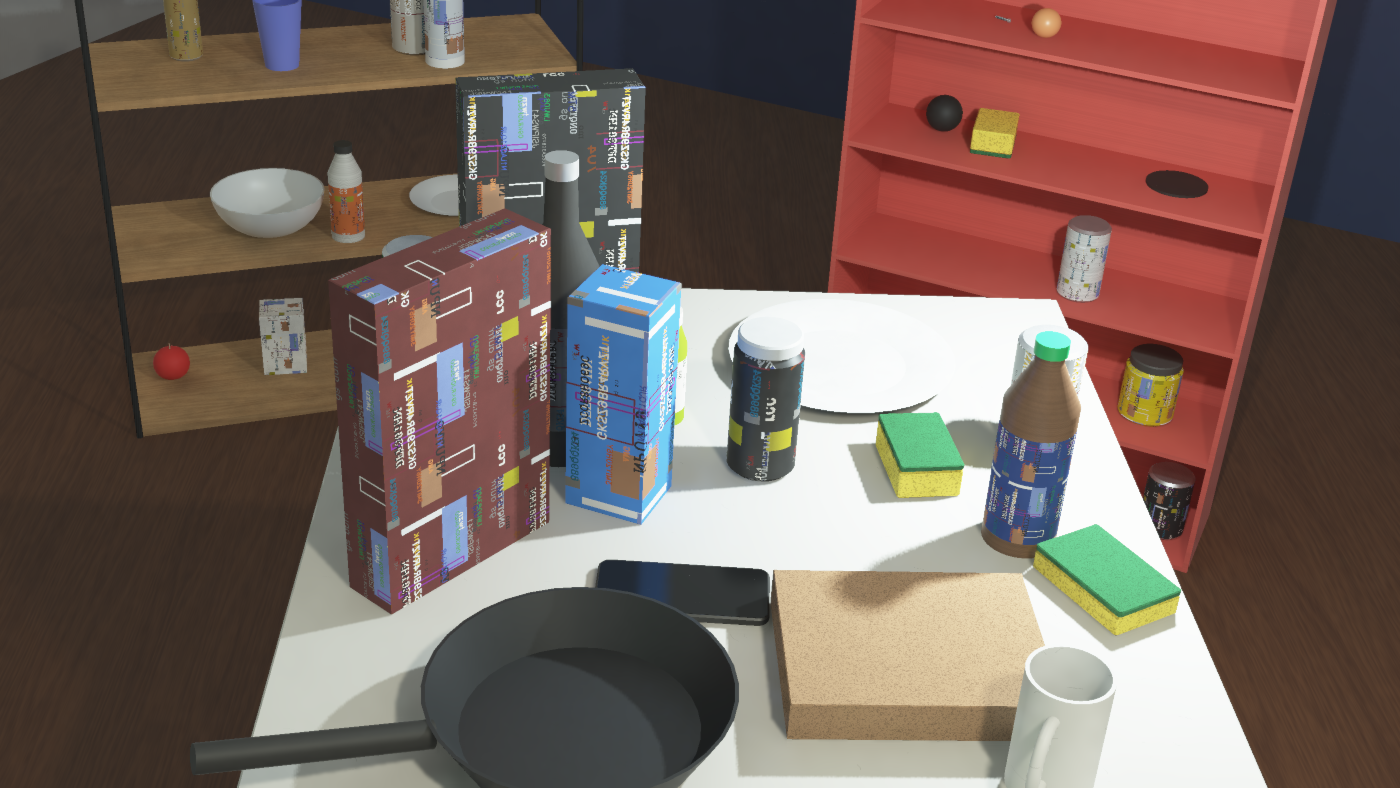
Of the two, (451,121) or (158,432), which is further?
(451,121)

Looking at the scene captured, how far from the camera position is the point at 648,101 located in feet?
14.335

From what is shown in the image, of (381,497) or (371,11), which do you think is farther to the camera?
(371,11)

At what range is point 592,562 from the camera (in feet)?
4.949

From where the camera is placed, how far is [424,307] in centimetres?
132.3

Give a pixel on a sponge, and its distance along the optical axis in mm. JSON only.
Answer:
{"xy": [919, 455], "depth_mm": 1615}

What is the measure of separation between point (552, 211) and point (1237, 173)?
4.795ft

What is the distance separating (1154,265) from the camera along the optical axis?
2747 mm

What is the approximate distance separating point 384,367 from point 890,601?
45.5 cm

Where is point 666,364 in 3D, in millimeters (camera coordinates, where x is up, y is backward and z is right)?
(26, -1517, -29)

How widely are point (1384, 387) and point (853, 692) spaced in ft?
7.639

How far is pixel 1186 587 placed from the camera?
107.54 inches

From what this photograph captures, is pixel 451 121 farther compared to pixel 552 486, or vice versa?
pixel 451 121

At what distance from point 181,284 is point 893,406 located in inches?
82.68

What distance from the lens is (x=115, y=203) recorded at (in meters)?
3.717

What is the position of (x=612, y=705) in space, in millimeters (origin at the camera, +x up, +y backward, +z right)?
(-243, -1346, -68)

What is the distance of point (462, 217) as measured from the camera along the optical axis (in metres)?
1.757

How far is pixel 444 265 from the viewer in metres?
1.337
